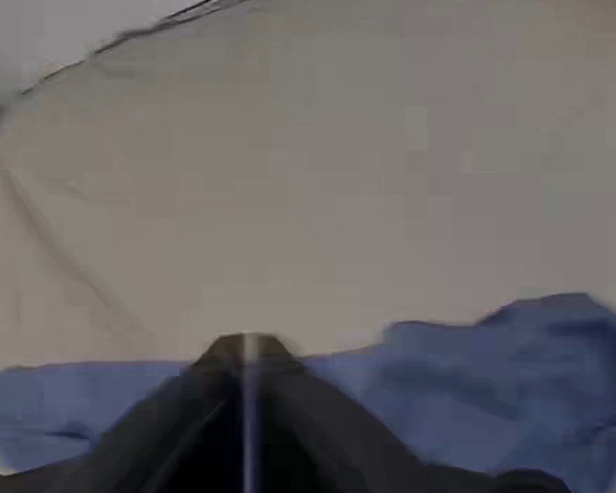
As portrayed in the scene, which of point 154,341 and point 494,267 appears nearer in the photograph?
point 494,267

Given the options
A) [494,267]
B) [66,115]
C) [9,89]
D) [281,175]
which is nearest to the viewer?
[494,267]

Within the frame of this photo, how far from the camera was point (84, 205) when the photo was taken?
25.39 inches

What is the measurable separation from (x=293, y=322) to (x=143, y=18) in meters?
1.293

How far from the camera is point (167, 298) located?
44.9cm

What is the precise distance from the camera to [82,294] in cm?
49.9

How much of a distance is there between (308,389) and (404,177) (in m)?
0.391

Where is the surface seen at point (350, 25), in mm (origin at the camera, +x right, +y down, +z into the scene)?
(99, -437, 721)

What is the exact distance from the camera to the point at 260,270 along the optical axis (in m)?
0.434

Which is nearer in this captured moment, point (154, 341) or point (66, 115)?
point (154, 341)

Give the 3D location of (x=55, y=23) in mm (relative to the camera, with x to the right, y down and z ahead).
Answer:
(-936, -811, 1123)

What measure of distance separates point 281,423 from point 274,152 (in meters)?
0.503

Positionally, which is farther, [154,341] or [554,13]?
[554,13]

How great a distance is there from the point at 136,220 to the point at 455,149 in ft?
1.479

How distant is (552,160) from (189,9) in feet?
4.109

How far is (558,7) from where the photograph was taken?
531 mm

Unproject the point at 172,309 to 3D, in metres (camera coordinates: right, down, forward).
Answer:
(-0.152, 0.075, 0.438)

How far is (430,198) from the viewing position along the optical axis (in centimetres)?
41.4

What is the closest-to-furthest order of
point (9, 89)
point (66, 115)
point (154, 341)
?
point (154, 341)
point (66, 115)
point (9, 89)

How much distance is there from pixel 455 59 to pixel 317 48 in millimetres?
287

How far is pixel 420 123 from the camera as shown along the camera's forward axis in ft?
1.596

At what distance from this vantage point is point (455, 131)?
0.457 metres

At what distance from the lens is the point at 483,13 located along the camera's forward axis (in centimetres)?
59.3
